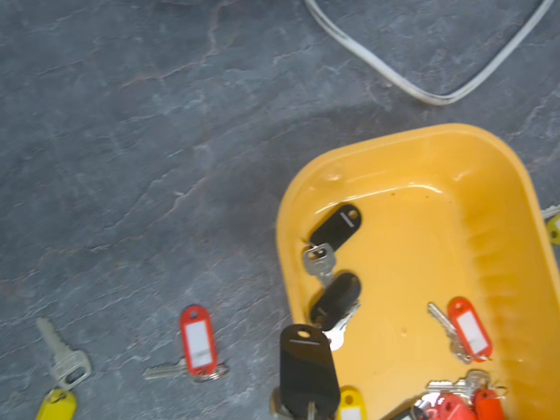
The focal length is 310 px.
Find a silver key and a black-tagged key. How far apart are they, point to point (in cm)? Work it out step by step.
Silver key: pixel (71, 369), depth ≈ 22.1 cm
Black-tagged key: pixel (341, 294), depth ≈ 23.7 cm
Offset across the image ≈ 20.1 cm
Depth offset = 23.7 − 22.1 = 1.6 cm
Straight-line distance = √(offset across the image² + depth offset²) = √(20.1² + 1.6²) = 20.2 cm
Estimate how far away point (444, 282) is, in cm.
25.2
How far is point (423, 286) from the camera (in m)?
0.250
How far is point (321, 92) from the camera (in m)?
0.257
